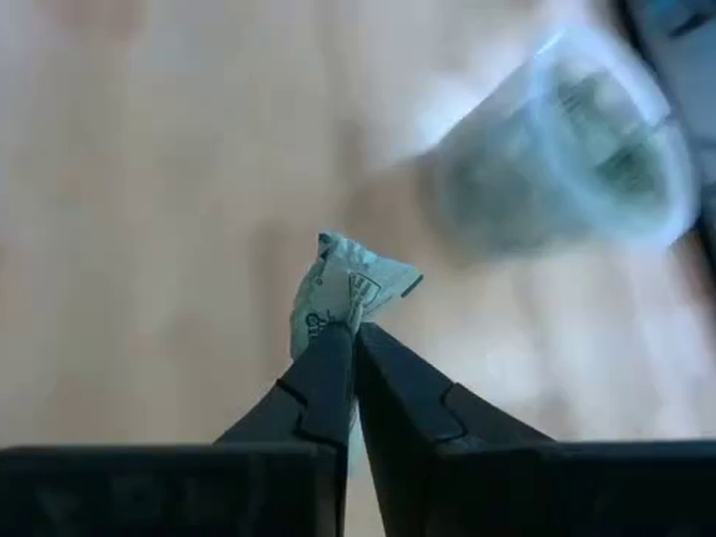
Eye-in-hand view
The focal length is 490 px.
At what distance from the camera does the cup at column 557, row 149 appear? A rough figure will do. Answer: 19cm
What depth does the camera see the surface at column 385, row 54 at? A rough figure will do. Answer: 28cm
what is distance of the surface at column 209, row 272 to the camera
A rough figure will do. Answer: 18cm
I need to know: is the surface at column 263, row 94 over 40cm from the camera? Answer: Nope
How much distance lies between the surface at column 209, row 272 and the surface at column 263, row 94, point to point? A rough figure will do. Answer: 9cm
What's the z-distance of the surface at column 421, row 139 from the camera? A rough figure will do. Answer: 27cm
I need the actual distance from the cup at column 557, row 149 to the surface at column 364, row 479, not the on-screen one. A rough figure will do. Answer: 15cm
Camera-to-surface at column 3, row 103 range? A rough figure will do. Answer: 16cm
